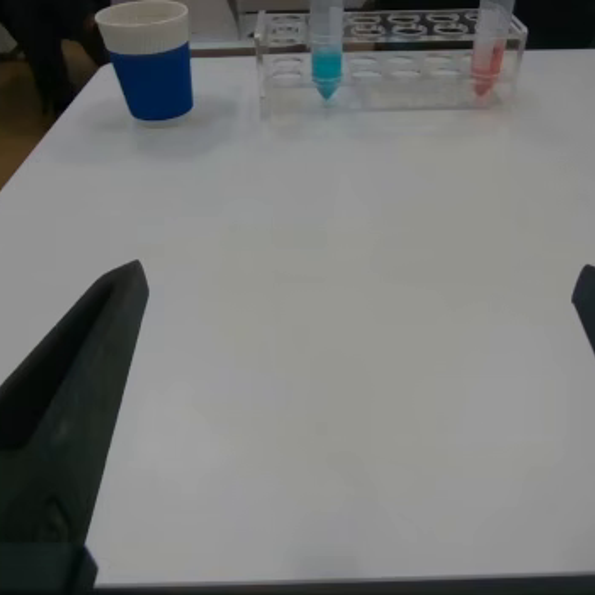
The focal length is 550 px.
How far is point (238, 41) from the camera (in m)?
2.00
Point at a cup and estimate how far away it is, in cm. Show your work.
Pixel: (144, 26)
Endpoints: (113, 63), (189, 58)
Size in pixels = sqrt((189 - 113)^2 + (63 - 58)^2) = 76 px
True size ≈ 6.3 cm
Distance = focal length * true size / size in pixels = 550 * 6.3 / 76 = 45.6 cm
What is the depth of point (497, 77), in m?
0.50
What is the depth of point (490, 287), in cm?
33.5
